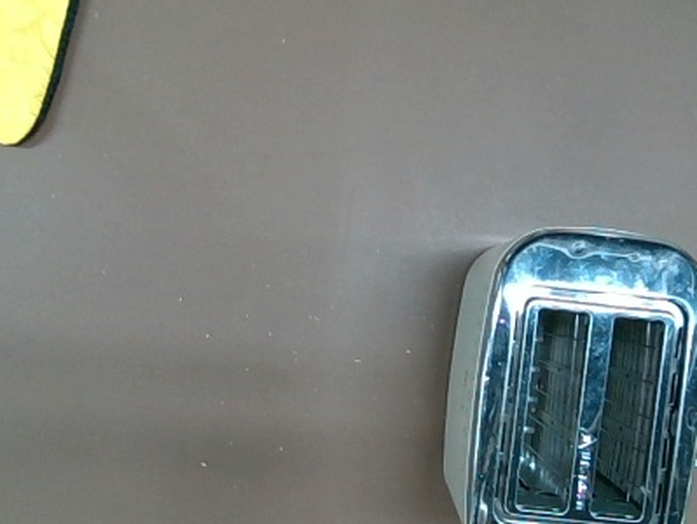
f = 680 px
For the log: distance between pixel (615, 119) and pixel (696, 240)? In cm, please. The real-world distance between pixel (615, 119) and pixel (696, 240) is approximately 13.7 cm.
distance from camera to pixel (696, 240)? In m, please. Pixel (696, 240) is at a depth of 0.625 m.
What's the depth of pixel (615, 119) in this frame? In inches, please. The camera is separated from pixel (615, 119) by 25.0 in.
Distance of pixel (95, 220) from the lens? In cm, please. Relative to the camera, pixel (95, 220) sits at a depth of 64.3 cm.
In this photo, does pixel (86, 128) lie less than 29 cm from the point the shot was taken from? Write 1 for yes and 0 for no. 0
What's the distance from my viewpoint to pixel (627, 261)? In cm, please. From the lens, pixel (627, 261) is about 44.4 cm away.
